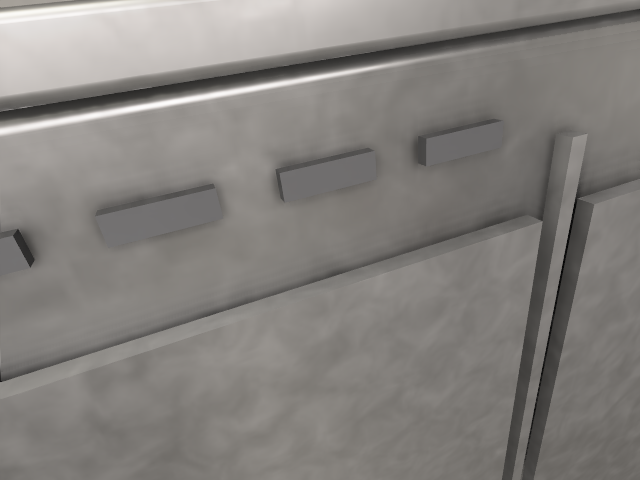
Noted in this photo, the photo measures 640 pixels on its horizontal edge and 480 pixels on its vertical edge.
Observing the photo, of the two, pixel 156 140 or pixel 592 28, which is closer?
pixel 156 140

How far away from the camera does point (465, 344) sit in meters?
0.562

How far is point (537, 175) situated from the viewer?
527mm

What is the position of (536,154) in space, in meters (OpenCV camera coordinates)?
(0.278, -0.110, 0.511)

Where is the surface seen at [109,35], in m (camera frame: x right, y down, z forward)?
(-0.144, -0.140, 0.271)

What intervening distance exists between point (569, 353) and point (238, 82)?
67.9 cm

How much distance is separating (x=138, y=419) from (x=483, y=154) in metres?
0.488

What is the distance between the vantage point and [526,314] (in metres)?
0.585

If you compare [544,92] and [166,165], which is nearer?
[166,165]

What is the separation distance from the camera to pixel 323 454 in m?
0.547

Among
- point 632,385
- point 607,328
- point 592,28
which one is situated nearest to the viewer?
point 592,28

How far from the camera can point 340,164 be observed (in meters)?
0.390

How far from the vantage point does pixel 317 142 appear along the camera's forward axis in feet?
1.307

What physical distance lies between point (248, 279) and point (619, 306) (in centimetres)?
63.5

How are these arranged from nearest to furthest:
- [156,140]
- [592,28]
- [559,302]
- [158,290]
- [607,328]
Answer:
[156,140]
[158,290]
[592,28]
[559,302]
[607,328]

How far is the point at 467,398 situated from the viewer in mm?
619

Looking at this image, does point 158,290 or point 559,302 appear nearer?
point 158,290

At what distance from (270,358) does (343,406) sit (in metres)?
0.144

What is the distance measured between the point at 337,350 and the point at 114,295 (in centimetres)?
25.1

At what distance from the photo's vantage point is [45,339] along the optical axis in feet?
1.247

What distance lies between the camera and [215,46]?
0.974ft

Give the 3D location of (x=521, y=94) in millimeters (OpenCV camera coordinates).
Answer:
(235, -170, 465)

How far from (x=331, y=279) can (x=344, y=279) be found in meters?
0.015
